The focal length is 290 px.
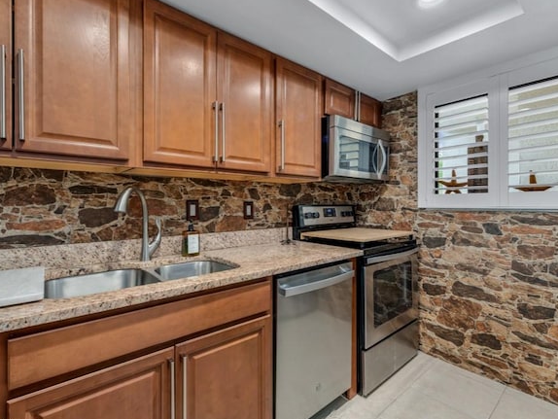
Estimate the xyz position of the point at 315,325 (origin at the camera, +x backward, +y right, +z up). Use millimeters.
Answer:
(-1636, 202, -646)

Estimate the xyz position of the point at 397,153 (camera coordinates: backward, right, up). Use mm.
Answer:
(-2659, 1065, 510)

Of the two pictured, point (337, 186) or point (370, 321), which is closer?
point (370, 321)

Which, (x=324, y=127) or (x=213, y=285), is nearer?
(x=213, y=285)

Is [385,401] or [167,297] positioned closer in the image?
[167,297]

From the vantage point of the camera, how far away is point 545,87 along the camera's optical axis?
1915 mm

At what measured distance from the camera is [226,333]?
1.28 meters

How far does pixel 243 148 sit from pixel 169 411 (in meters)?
1.29

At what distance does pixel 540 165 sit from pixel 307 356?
6.29 ft

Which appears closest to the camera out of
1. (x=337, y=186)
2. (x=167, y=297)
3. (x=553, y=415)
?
(x=167, y=297)

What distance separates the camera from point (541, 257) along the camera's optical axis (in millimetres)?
1943

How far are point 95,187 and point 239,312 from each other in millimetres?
1001

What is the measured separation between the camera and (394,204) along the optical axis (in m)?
2.67

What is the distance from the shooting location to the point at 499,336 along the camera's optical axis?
2.12 m

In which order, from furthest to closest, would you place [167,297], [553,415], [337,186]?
1. [337,186]
2. [553,415]
3. [167,297]

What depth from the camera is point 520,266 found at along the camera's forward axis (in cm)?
203

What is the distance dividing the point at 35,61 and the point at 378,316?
7.39 feet

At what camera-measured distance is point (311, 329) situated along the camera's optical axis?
1.62m

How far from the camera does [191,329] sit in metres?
1.16

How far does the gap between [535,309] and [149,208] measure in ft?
8.38

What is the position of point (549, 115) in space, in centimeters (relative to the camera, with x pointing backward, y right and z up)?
(-191, 173, 60)

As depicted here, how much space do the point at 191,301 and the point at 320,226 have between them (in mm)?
1574

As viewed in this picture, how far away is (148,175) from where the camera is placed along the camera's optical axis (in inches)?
65.3
